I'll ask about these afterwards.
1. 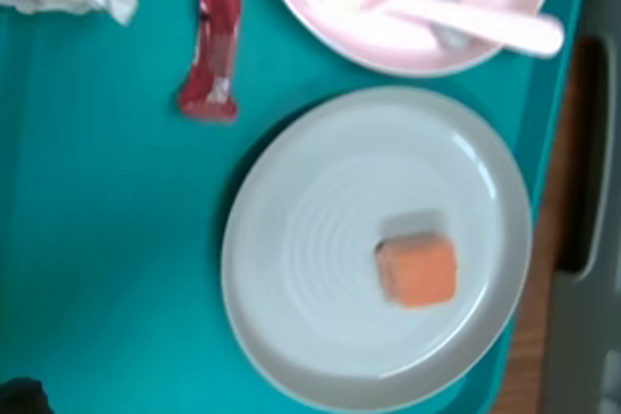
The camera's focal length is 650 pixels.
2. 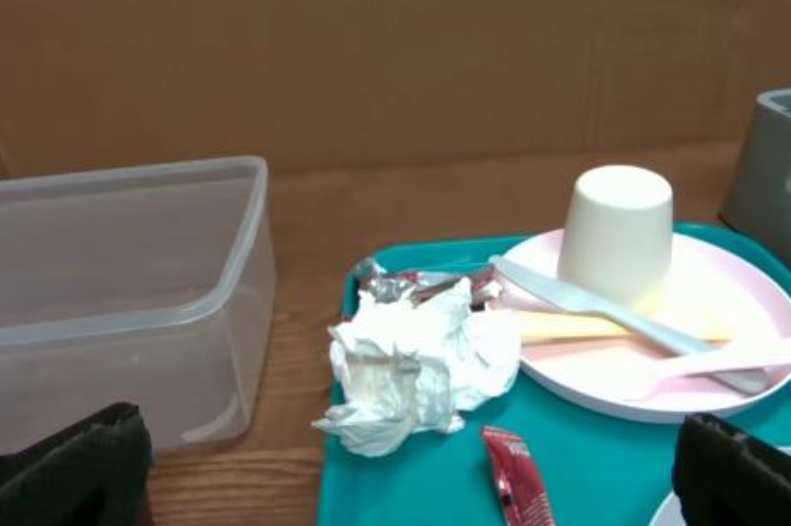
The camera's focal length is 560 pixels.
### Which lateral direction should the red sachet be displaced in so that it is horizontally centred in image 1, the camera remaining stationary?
Right.

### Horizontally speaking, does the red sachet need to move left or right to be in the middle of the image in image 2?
Left.

